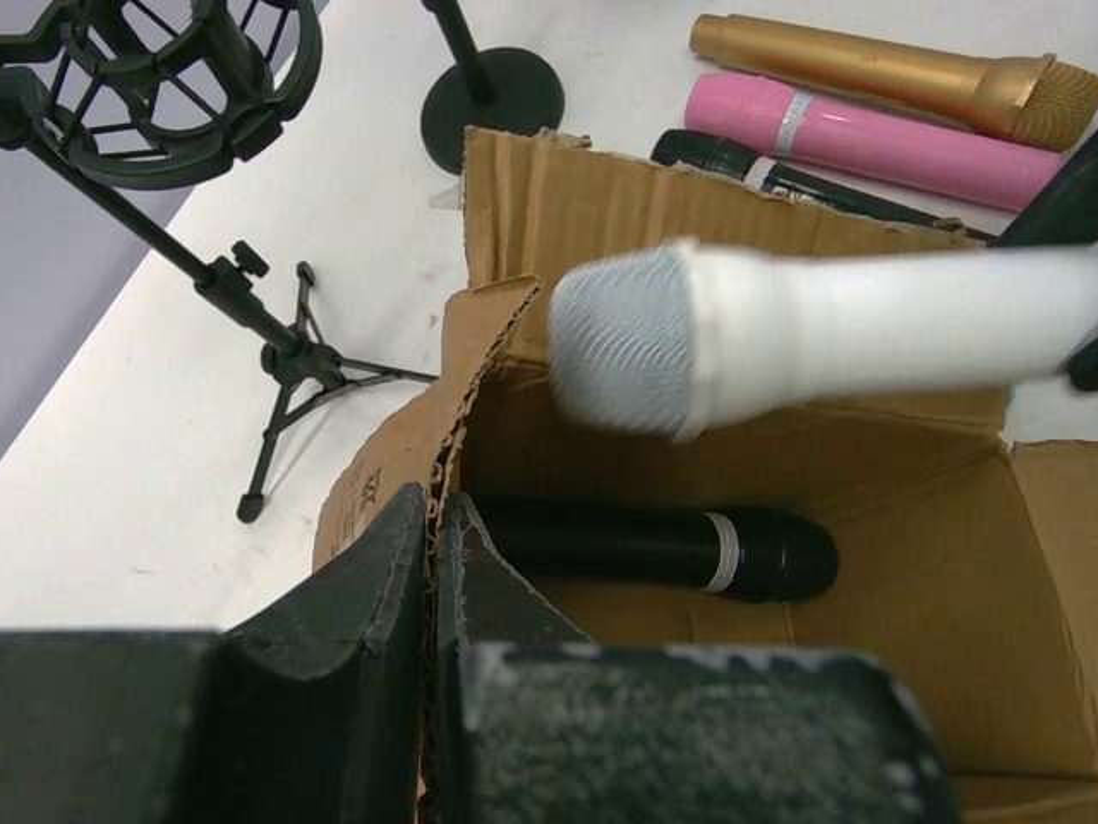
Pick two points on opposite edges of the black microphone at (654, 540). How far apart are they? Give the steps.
Actual size ≈ 3.3 cm
Opposite edges: (653, 583), (656, 509)
Size in pixels = √((656 − 653)² + (583 − 509)²) = 74 px
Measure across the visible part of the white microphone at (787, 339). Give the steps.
Actual size ≈ 12.5 cm
Opposite edges: (549, 339), (1088, 339)
Size in pixels = 1088 − 549 = 539 px
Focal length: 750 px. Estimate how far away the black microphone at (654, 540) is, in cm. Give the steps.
Depth = focal length × actual size ÷ size in pixels = 750 × 3.3 ÷ 74 = 33.4 cm
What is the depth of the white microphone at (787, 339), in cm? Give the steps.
Depth = focal length × actual size ÷ size in pixels = 750 × 12.5 ÷ 539 = 17.4 cm
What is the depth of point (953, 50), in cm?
45.7
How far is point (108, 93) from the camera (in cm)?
24.0
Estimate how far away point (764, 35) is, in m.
0.47
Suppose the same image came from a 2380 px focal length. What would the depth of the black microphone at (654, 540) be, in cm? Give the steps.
Depth = focal length × actual size ÷ size in pixels = 2380 × 3.3 ÷ 74 = 106.1 cm
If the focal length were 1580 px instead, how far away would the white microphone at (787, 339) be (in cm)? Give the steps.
Depth = focal length × actual size ÷ size in pixels = 1580 × 12.5 ÷ 539 = 36.6 cm
